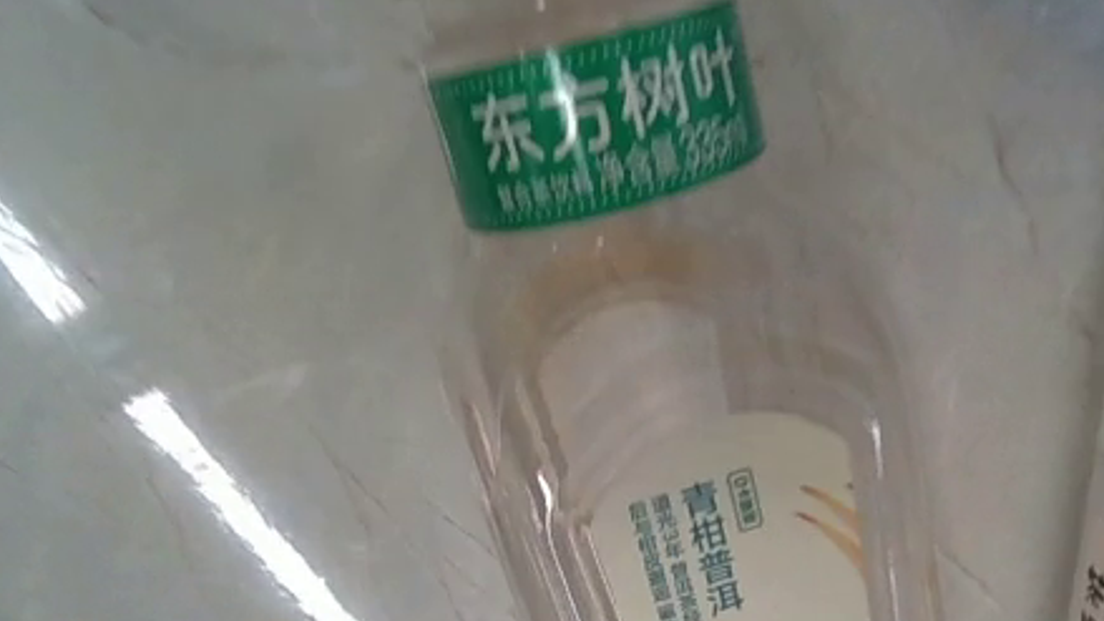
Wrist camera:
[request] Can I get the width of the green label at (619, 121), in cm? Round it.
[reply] I'd put it at 2 cm.
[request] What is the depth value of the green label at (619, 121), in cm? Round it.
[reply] Depth: 11 cm.
